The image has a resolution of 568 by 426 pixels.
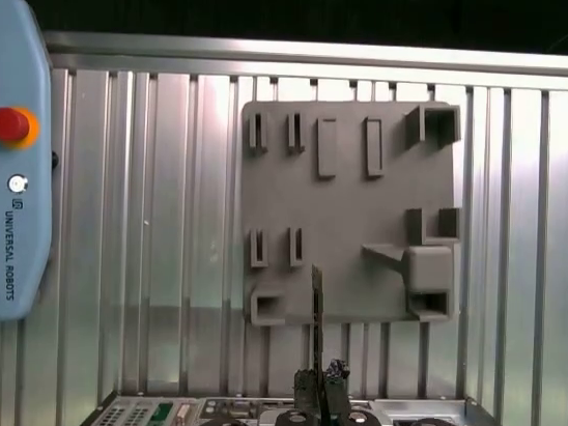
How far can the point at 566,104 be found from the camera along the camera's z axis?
412 mm

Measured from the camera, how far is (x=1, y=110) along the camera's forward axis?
34.3 cm

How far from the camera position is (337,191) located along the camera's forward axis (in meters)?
0.399

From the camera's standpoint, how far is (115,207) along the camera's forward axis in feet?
1.314

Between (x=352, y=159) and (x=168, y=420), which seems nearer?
(x=168, y=420)

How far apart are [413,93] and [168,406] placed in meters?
0.377

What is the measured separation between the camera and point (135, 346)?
0.400 m

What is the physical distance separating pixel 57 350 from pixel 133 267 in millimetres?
109

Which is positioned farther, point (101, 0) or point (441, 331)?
point (101, 0)

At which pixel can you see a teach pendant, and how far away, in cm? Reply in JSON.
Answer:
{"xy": [3, 161], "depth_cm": 36.4}

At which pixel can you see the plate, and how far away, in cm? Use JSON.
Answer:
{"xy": [345, 211], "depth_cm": 39.9}

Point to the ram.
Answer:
[315, 311]

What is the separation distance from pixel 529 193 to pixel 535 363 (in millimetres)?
173

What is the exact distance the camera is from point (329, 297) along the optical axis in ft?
1.307

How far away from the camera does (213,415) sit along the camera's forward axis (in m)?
0.353

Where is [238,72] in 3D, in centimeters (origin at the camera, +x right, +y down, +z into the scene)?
(-4.4, -13.8, 40.4)

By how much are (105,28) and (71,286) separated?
101.5 centimetres

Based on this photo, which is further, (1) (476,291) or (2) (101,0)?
(2) (101,0)

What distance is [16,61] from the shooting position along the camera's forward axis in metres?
0.364

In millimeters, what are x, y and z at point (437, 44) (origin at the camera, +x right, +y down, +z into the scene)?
(447, -491, 1182)
